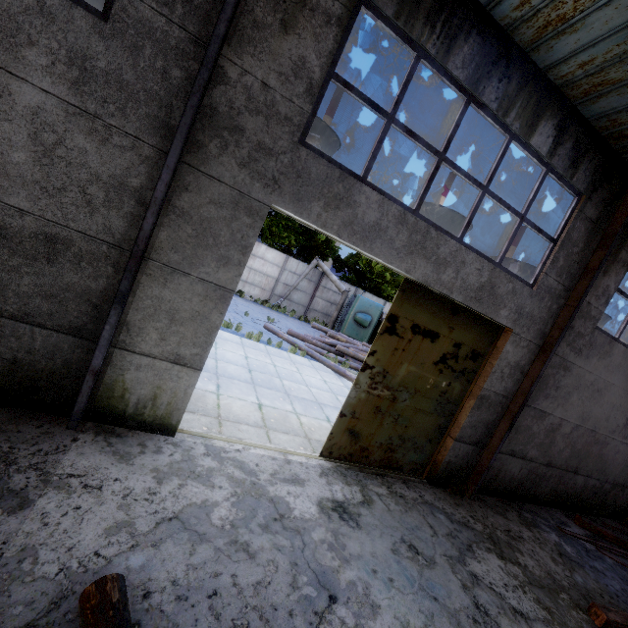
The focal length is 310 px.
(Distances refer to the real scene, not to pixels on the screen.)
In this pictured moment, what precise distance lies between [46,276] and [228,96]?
321 cm

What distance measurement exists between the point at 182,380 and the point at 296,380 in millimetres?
5707

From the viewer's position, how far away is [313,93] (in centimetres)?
430

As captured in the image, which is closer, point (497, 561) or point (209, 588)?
point (209, 588)

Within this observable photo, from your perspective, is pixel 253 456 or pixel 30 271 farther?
pixel 253 456

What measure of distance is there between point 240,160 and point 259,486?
470 centimetres

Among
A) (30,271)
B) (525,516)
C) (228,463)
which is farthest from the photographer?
(525,516)

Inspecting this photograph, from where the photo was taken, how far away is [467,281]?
5926 millimetres

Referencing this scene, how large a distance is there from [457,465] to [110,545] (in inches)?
268

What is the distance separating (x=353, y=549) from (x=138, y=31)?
276 inches

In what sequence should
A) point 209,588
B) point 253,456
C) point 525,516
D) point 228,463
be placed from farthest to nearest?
point 525,516, point 253,456, point 228,463, point 209,588

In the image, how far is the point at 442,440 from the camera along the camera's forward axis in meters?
7.12

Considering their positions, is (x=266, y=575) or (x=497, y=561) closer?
(x=266, y=575)

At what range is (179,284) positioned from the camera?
4.39 m

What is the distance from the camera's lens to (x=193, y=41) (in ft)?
12.3

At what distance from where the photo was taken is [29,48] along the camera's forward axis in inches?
132

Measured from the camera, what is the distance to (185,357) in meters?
4.69

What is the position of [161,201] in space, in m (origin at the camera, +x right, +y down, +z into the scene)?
(-1.88, -1.38, 3.86)

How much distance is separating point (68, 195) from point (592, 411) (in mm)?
11922

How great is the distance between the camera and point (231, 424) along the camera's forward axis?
6.16 m

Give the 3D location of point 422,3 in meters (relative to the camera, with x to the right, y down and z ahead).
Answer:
(1.53, -4.38, 4.43)

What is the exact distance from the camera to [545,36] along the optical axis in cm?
478

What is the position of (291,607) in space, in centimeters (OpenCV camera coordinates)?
(-23, 306, 327)
